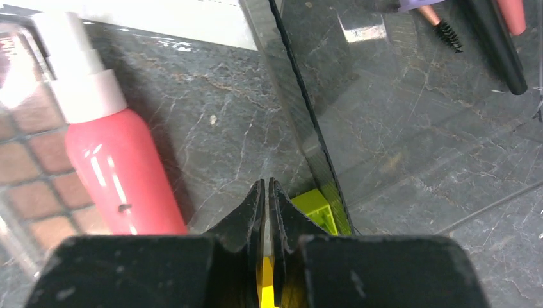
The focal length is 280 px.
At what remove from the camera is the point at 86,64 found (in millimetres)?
104

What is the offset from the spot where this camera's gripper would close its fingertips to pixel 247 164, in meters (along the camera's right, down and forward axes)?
(-0.012, -0.011, 0.011)

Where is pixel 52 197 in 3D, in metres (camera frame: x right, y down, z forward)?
(-0.110, 0.021, 0.139)

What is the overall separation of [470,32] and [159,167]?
0.19 m

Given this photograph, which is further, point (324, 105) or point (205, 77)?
point (324, 105)

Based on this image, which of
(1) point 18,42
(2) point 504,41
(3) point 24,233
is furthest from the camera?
(2) point 504,41

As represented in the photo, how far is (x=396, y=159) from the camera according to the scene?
18.5 cm

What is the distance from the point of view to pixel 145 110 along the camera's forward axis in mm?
136

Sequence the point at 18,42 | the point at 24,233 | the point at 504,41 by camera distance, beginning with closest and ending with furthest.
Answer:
the point at 18,42 < the point at 24,233 < the point at 504,41

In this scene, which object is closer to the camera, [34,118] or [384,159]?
[34,118]

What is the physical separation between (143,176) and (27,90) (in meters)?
0.06

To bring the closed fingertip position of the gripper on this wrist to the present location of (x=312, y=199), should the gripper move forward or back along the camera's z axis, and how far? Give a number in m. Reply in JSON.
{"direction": "forward", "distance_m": 0.020}

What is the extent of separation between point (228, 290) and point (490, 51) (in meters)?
0.21

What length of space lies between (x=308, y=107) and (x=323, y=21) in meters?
0.04

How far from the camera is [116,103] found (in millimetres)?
112

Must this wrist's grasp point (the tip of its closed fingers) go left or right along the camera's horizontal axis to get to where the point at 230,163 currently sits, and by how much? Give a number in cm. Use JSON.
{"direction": "left", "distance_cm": 2.1}

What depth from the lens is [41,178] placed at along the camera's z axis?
0.13 m

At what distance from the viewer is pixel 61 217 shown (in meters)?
0.14

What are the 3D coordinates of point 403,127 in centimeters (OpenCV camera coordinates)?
(8.5, -1.8, 17.6)

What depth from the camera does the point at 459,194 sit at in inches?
8.47

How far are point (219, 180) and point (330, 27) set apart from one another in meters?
0.10

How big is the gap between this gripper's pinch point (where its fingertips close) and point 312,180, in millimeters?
39

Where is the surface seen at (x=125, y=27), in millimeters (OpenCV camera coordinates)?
(-63, -55, 120)

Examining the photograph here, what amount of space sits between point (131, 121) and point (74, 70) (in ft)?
0.09

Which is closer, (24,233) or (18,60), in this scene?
(18,60)

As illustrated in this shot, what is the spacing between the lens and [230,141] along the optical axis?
0.15 metres

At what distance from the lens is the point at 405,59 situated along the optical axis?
15.8cm
